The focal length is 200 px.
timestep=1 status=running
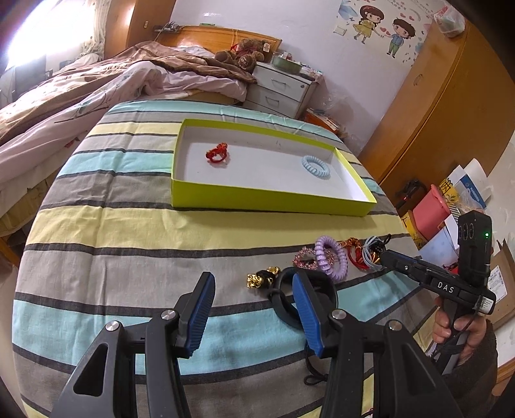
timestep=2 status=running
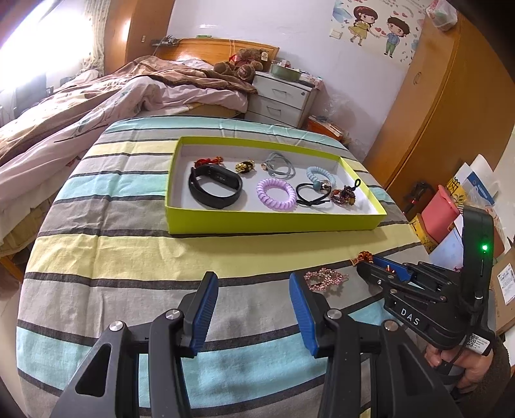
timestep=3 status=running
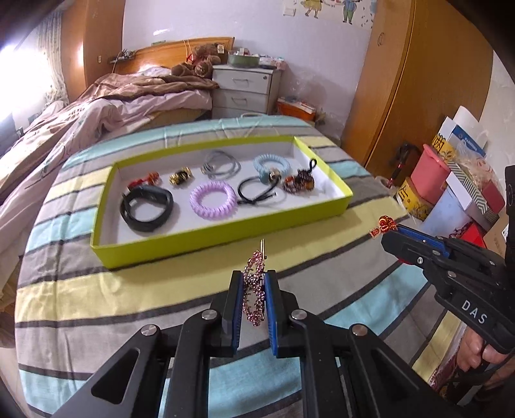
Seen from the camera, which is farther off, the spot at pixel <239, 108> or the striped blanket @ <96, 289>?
The spot at pixel <239, 108>

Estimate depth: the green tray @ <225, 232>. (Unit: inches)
6.8 inches

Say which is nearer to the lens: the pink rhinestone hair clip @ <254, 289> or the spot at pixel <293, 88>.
The pink rhinestone hair clip @ <254, 289>

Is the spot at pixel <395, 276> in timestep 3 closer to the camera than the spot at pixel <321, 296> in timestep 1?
No

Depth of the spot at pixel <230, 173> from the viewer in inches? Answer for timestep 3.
10.1 inches

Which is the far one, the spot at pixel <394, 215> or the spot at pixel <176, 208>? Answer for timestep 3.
The spot at pixel <394, 215>

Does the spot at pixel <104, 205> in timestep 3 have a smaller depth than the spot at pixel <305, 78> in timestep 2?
Yes

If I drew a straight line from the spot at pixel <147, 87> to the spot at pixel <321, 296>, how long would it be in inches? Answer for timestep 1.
34.9 inches

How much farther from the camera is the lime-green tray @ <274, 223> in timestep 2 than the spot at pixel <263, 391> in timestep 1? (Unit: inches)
3.4 inches

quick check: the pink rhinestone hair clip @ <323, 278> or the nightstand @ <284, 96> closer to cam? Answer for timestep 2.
The pink rhinestone hair clip

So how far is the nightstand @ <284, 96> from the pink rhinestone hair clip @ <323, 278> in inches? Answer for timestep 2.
49.7 inches

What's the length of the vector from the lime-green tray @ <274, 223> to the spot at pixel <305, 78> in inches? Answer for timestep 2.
55.1 inches

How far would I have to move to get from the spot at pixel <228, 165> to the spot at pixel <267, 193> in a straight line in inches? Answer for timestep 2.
2.9 inches

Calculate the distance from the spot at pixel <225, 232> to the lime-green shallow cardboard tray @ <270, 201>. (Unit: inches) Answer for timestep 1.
2.3 inches

